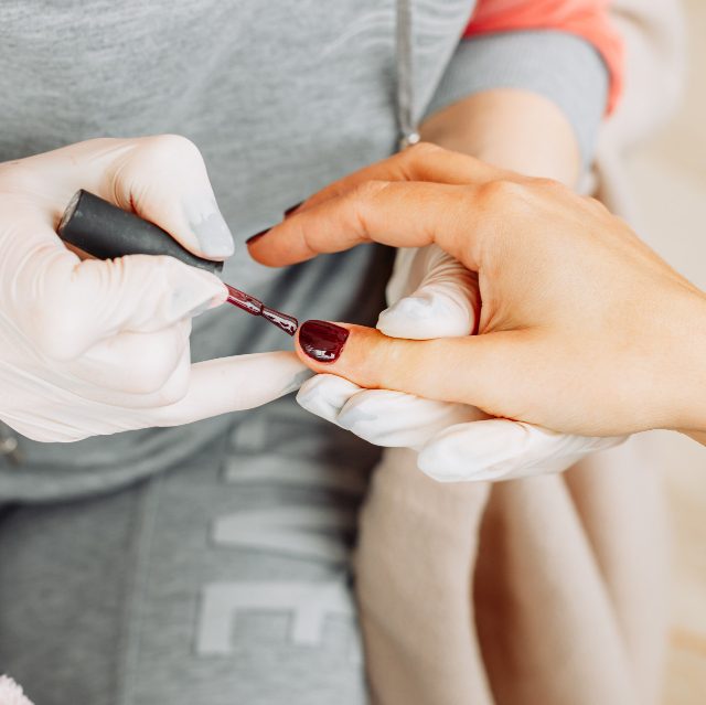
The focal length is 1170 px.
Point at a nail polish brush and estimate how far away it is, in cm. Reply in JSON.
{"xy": [146, 239], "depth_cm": 39.1}
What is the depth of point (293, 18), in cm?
46.5
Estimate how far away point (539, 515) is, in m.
0.503
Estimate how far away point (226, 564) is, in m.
0.524
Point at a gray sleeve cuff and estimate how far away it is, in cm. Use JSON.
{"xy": [535, 74], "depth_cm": 53.3}
